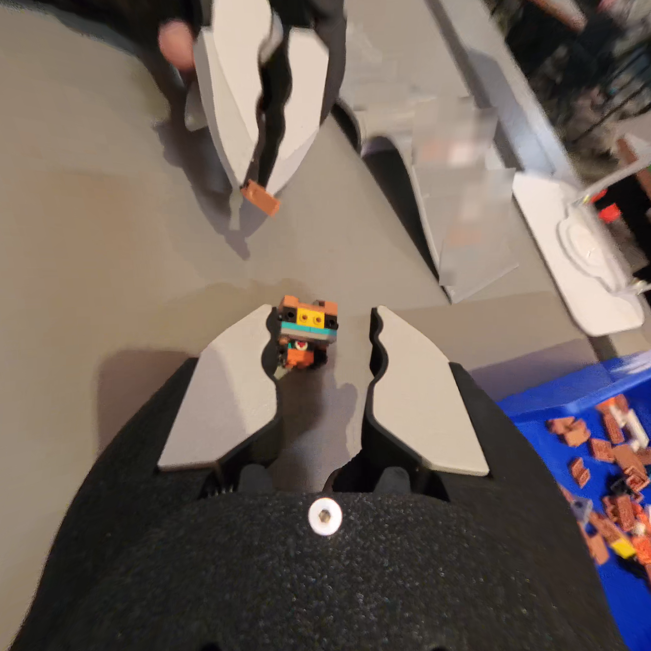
**How much further from the lens than pixel (145, 203) is pixel (387, 179) (centimeters)? Roughly is fine.**
10 centimetres behind.

**How far is pixel (160, 159) located from pixel (25, 121) (centimeters)? Roughly is fine.**
Approximately 7 centimetres.

**Estimate the true distance between pixel (358, 156) and pixel (387, 179). In centimeters, please. Roughly is fine.**
roughly 4 centimetres

**i need the depth for pixel (358, 156)
In centimeters, please. Roughly is fine.**
Looks like 27 centimetres.

**Guess how far pixel (25, 121) is from the lens. In centimeters, please. Roughly is fine.**
Approximately 16 centimetres.

